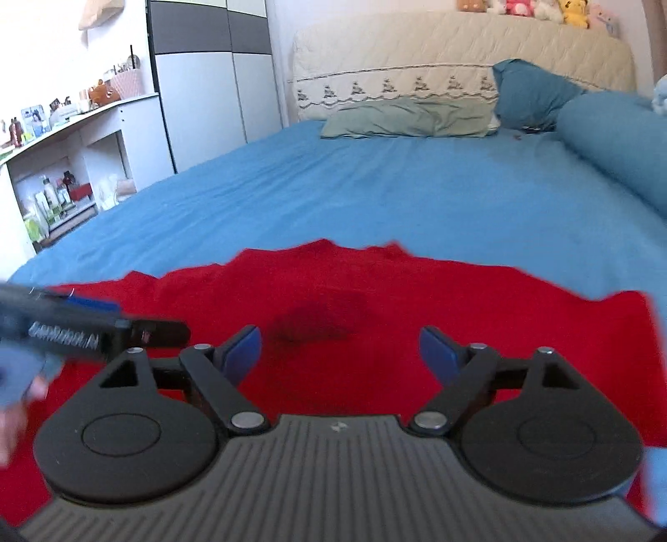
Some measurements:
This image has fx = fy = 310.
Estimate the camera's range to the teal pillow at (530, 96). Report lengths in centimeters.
92.7 centimeters
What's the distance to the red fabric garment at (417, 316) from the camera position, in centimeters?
21.5 centimeters
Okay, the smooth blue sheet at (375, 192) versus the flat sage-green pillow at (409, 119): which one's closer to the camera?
The smooth blue sheet
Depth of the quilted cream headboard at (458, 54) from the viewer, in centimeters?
108.6 centimeters
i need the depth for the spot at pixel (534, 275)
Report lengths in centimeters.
23.9 centimeters
